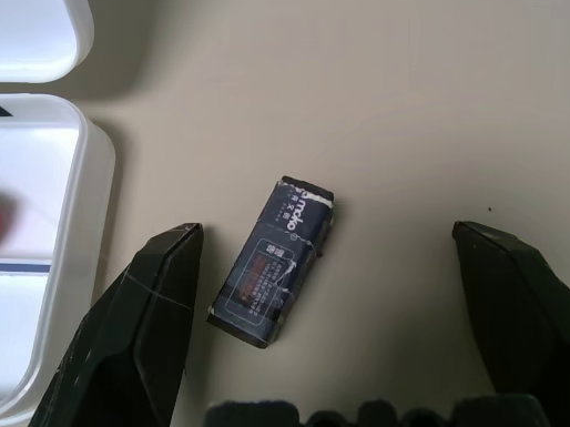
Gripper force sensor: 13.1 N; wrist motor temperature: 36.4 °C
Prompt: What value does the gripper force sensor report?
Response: The gripper force sensor reports 13.1 N.

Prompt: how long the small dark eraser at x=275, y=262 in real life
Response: 4.2 cm

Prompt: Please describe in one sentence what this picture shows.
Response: A small dark rectangular block with printed text lies on a plain beige surface between two black gripper jaws, with white containers partly visible at the left.

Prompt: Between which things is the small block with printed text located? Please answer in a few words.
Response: Between the two gripper jaws

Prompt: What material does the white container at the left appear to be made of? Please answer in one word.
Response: Plastic

